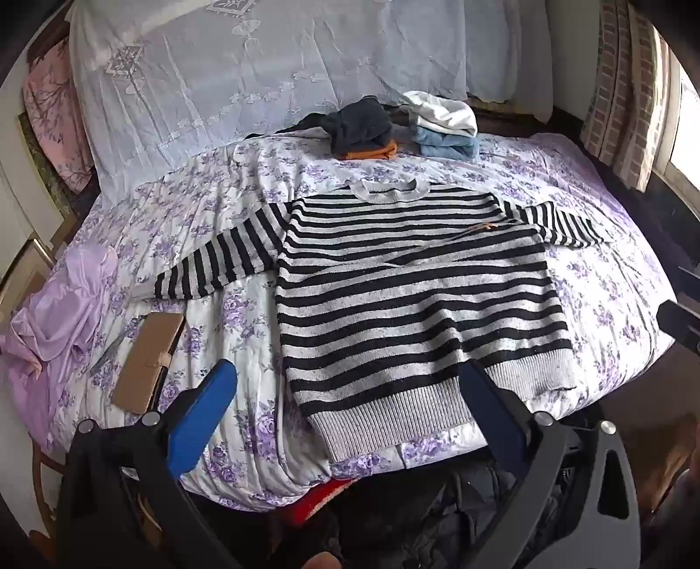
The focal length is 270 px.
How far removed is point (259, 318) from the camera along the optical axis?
31.5 cm

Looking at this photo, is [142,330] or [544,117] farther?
[544,117]

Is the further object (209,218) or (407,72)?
(407,72)

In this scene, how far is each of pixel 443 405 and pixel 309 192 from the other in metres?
0.46

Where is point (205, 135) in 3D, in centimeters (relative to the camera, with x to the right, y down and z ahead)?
(-51.6, -55.5, 76.5)

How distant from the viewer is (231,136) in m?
0.80

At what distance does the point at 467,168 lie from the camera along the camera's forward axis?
1.881 feet

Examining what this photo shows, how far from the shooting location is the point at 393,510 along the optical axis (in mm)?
221

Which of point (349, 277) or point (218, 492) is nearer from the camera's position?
point (218, 492)

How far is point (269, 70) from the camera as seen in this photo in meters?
0.65

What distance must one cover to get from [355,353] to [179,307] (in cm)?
27.2

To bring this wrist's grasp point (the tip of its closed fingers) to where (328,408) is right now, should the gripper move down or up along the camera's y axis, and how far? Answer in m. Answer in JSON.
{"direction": "down", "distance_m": 0.085}

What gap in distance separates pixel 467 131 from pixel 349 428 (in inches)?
26.92

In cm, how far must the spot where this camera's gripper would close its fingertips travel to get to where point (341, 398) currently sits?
15.0

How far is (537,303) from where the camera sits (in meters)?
0.32

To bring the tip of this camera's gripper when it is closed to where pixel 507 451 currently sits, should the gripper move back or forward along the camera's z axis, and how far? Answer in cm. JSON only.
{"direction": "back", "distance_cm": 6.7}

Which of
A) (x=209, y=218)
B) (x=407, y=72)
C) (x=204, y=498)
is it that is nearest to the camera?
(x=204, y=498)

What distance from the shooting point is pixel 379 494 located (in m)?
0.24

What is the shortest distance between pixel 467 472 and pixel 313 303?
284 mm

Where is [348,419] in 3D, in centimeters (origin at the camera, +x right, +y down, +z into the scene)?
(0.0, 13.0, 24.5)

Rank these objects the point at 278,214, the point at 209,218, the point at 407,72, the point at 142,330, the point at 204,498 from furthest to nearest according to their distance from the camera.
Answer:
the point at 407,72 > the point at 209,218 > the point at 278,214 > the point at 142,330 > the point at 204,498

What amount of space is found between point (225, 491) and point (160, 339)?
218 mm

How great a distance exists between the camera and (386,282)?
0.35m

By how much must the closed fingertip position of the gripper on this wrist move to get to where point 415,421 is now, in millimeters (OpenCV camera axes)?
(68, 98, 110)

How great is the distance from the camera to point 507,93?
2.212 feet

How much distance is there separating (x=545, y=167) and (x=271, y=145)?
0.80 m

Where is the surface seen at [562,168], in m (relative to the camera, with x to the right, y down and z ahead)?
(0.644, -0.359, 0.554)
